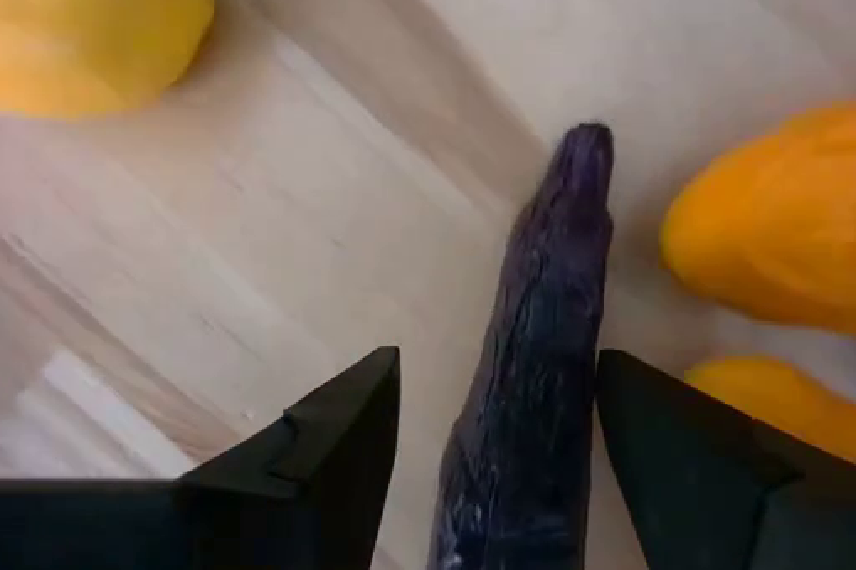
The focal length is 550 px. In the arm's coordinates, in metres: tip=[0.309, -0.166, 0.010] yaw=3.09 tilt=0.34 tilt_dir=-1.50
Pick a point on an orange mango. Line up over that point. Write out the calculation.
Orange mango: pixel (843, 226)
Going straight down, the gripper lands at: (509, 375)
Gap right in the picture: about 0.049 m
Gap up in the picture: about 0.028 m
Picture right, in the arm's axes = (cos(yaw), sin(yaw)) = (cos(3.09), sin(3.09)) = (-0.999, 0.052)
Picture up, in the arm's axes = (-sin(yaw), cos(yaw)) = (-0.052, -0.999)
Move = gap right * picture right + gap up * picture up = 0.049 * (-0.999, 0.052) + 0.028 * (-0.052, -0.999) = (-0.050, -0.025) m
New position = tip + move = (0.309, -0.166) + (-0.050, -0.025) = (0.259, -0.191) m
Length of the move = sqrt((-0.050)^2 + (-0.025)^2) = 0.056 m
Lined up to begin with (within 0.02 m)? 0.056 >= 0.02, so no
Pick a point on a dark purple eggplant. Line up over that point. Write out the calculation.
Dark purple eggplant: pixel (565, 241)
Going straight down, the gripper lands at: (509, 375)
Gap right in the picture: about 0.010 m
Gap up in the picture: about 0.026 m
Picture right, in the arm's axes = (cos(yaw), sin(yaw)) = (cos(3.09), sin(3.09)) = (-0.999, 0.052)
Picture up, in the arm's axes = (-sin(yaw), cos(yaw)) = (-0.052, -0.999)
Move = gap right * picture right + gap up * picture up = 0.010 * (-0.999, 0.052) + 0.026 * (-0.052, -0.999) = (-0.011, -0.025) m
New position = tip + move = (0.309, -0.166) + (-0.011, -0.025) = (0.298, -0.191) m
Length of the move = sqrt((-0.011)^2 + (-0.025)^2) = 0.027 m
Lined up to begin with (within 0.02 m)? 0.027 >= 0.02, so no
